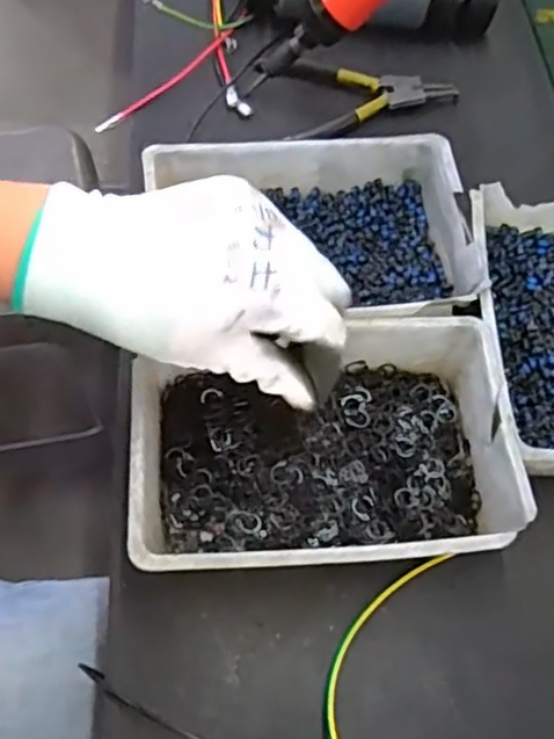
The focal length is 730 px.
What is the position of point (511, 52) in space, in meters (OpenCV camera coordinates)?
(0.193, -0.259, 0.637)

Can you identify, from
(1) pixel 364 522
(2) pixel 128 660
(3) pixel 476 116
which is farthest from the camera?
(3) pixel 476 116

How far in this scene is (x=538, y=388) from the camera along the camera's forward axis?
47.2 cm

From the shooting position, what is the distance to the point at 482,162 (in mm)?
597

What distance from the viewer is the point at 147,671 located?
1.187 feet

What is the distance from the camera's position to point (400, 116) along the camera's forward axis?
609 mm

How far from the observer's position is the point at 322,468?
41.5 cm

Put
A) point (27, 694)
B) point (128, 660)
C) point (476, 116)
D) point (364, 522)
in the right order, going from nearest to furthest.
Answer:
1. point (128, 660)
2. point (364, 522)
3. point (27, 694)
4. point (476, 116)

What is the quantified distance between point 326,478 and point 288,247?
0.143 metres

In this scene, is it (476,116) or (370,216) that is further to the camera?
(476,116)

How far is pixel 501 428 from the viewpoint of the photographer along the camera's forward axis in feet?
1.311

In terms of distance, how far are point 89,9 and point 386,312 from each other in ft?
5.624

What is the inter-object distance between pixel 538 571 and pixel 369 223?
0.257m

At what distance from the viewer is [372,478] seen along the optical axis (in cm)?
41.1

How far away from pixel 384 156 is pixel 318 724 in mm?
369

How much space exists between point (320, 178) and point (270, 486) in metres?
0.233

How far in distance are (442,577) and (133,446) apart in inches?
7.31

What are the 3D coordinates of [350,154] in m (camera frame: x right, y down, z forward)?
(0.050, -0.146, 0.521)

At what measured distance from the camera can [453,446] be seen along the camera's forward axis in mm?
434

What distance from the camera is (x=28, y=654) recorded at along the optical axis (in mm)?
486

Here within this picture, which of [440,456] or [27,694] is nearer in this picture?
[440,456]

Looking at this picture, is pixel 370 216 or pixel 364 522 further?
pixel 370 216

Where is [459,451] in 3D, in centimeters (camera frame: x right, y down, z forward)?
(10.7, 5.0, 43.4)
